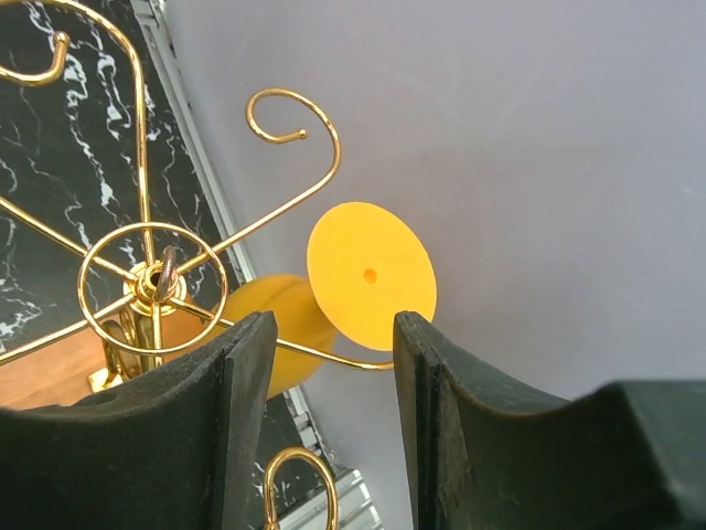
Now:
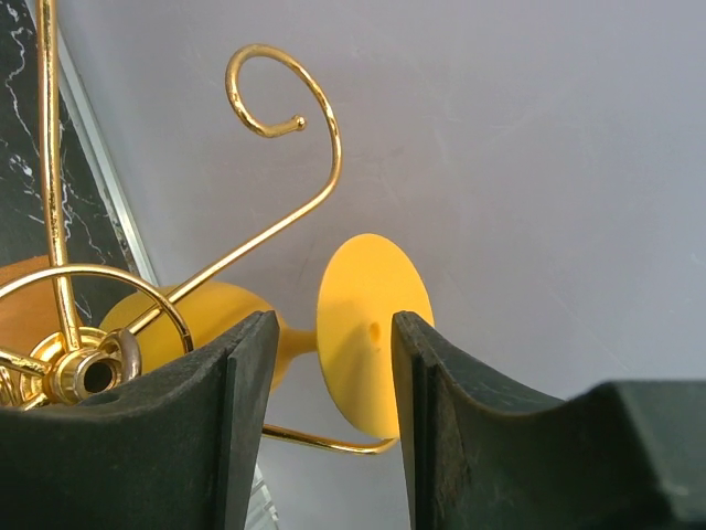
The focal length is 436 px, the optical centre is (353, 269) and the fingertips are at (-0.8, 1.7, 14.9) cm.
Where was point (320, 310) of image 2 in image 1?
[311, 265]
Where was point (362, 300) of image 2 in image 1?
[354, 250]
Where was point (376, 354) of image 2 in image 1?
[373, 291]
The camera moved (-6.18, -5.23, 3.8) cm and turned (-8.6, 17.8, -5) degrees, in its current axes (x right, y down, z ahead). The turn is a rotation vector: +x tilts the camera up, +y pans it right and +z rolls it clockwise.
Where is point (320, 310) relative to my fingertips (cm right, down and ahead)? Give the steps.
Match in image 1: (311, 265)
Lens distortion: small
Corrected for the turn = (311, 265) rotated by (8.6, -17.8, 5) degrees = (167, 185)
Disparity in x = 167 − 320 = -153 px
Pixels from centre = 167 − 353 = -186 px
Depth = (focal length × move right − pixels from centre × move ahead) / disparity = (436 × (-6.18) − (-186) × 3.8) / (-153) = (-2694.48 − (-706.8)) / (-153) = -1987.68 / (-153) = 13.0 cm
Right of the camera = (x − centre x) × depth / focal length = (320 − 353) × 13.0 / 436 = -1.0 cm
Down from the camera = (y − centre y) × depth / focal length = (310 − 269) × 13.0 / 436 = 1.2 cm
Offset = (right, down, depth) − fingertips = (-1.0, 1.2, 13.0) − (-0.8, 1.7, 14.9) = (-0.2, -0.5, -1.9) cm
Would the fingertips close on that exact spot? no
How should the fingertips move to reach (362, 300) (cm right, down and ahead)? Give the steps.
Match in image 1: (354, 250)
Lens distortion: small
Corrected for the turn = (354, 250) rotated by (8.6, -17.8, 5) degrees = (218, 174)
Disparity in x = 218 − 362 = -144 px
Pixels from centre = 218 − 353 = -135 px
Depth = (focal length × move right − pixels from centre × move ahead) / disparity = (436 × (-6.18) − (-135) × 3.8) / (-144) = (-2694.48 − (-513)) / (-144) = -2181.48 / (-144) = 15.1 cm
Right of the camera = (x − centre x) × depth / focal length = (362 − 353) × 15.1 / 436 = 0.3 cm
Down from the camera = (y − centre y) × depth / focal length = (300 − 269) × 15.1 / 436 = 1.1 cm
Offset = (right, down, depth) − fingertips = (0.3, 1.1, 15.1) − (-0.8, 1.7, 14.9) = (1.1, -0.6, 0.2) cm
Would the fingertips close on that exact spot? maybe
